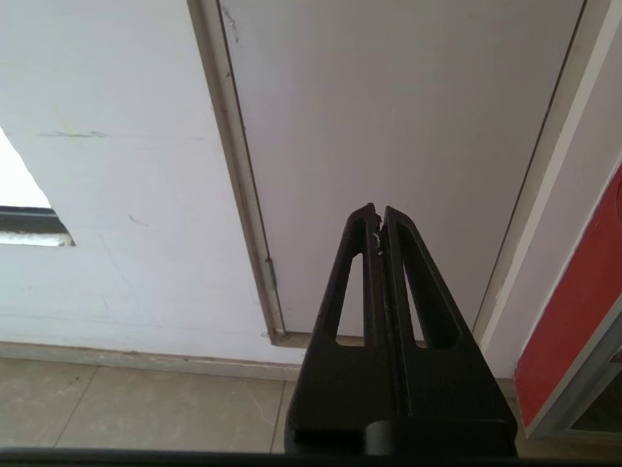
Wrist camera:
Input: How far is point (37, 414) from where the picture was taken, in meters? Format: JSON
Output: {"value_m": 1.250}
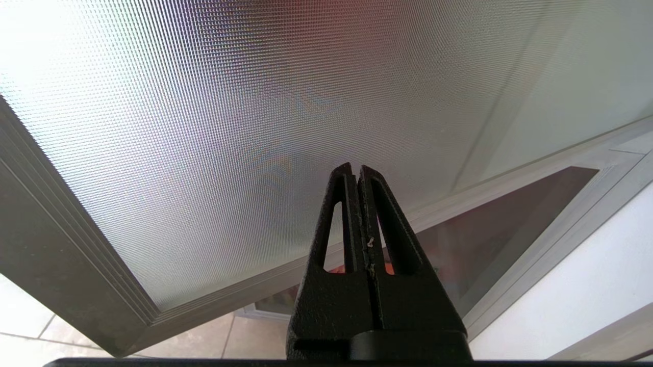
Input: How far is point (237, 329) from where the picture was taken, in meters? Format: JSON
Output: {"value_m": 1.104}
